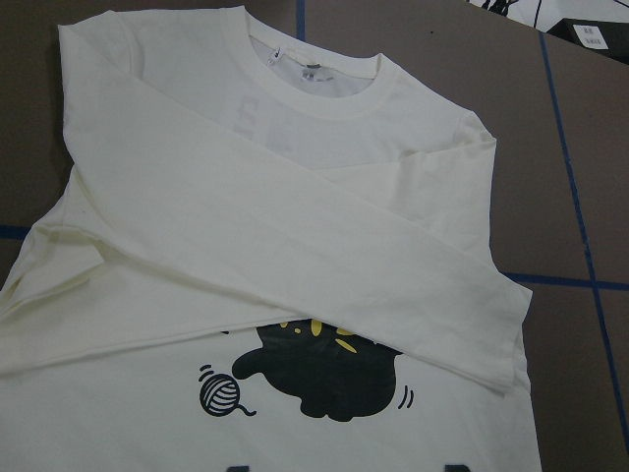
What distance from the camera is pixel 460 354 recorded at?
1.501 ft

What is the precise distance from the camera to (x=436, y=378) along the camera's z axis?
438 millimetres

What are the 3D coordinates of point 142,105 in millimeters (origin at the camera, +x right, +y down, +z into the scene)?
(-151, -117, 401)

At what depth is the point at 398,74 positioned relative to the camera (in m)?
0.543

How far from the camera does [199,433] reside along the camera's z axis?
342mm

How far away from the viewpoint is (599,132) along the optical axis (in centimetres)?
68.8

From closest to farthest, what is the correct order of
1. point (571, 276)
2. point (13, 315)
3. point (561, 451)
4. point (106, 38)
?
1. point (13, 315)
2. point (106, 38)
3. point (561, 451)
4. point (571, 276)

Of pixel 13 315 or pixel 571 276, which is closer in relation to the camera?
pixel 13 315

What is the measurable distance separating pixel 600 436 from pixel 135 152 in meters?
0.568

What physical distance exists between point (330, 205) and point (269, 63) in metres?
0.162

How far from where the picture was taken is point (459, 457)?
42.4 centimetres

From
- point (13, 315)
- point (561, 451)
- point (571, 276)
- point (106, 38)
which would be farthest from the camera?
point (571, 276)

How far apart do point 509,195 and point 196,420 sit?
0.440 meters

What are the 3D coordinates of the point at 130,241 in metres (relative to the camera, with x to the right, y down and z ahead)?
(-0.146, 0.002, 0.361)

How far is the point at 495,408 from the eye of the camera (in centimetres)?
45.8

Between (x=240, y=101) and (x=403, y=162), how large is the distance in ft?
0.618

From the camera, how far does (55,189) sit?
354mm

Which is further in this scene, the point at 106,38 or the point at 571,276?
the point at 571,276

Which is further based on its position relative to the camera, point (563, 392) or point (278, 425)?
point (563, 392)

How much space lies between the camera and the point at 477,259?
505 millimetres

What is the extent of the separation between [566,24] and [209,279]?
820 mm

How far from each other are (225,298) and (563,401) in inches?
15.33

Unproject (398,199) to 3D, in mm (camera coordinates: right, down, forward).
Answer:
(89, -42, 489)
